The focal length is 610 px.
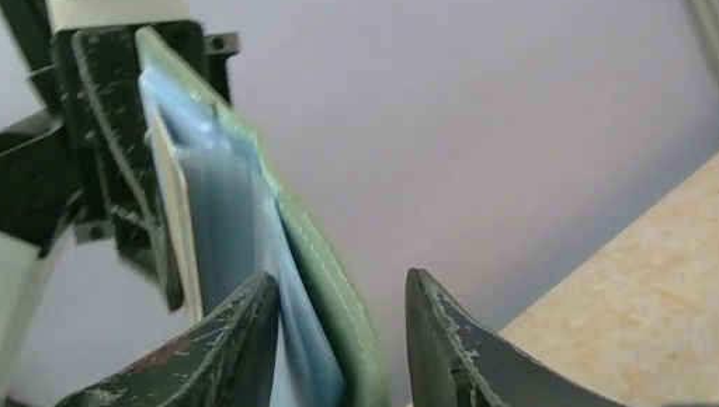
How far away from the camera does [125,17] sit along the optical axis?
260 mm

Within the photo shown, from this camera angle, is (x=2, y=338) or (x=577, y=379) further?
(x=577, y=379)

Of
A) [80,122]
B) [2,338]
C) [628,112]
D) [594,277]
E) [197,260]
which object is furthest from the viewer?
[628,112]

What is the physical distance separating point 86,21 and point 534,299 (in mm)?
744

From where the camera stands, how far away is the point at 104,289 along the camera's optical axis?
700mm

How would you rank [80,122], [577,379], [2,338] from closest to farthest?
[80,122]
[2,338]
[577,379]

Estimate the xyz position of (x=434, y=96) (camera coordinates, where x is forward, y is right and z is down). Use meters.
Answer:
(0.768, 0.095, -0.136)

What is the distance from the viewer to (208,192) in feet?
0.524

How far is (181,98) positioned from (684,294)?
661 mm

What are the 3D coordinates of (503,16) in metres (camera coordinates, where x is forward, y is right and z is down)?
(0.772, 0.183, -0.239)

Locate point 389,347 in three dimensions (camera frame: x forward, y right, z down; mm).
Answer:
(823, 41, 194)

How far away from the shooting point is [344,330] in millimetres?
124

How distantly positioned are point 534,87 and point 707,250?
11.36 inches

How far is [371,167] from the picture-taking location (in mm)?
764

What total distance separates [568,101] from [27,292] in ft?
2.264

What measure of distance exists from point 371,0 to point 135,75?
1.711 ft

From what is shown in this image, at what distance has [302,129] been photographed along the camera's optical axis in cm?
73.1

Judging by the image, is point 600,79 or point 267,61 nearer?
point 267,61

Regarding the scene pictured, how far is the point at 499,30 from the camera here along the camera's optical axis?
774mm

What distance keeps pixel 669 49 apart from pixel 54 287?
0.857m

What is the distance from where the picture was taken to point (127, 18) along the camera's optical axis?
260 mm

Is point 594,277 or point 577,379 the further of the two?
point 594,277

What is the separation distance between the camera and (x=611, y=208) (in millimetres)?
872
